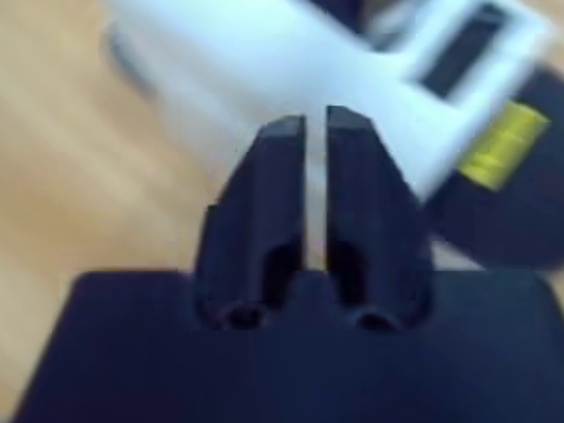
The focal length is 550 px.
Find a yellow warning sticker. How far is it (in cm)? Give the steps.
Location: (516, 130)
Edge pixels: (487, 132), (522, 159)
Apparent size = sqrt((522 - 487)^2 + (159 - 132)^2) = 44 px
Physical size: about 1.9 cm
Distance = focal length * physical size / apparent size = 550 * 1.9 / 44 = 23.8 cm
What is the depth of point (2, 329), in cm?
36.6
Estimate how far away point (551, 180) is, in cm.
24.3
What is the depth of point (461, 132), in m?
0.199
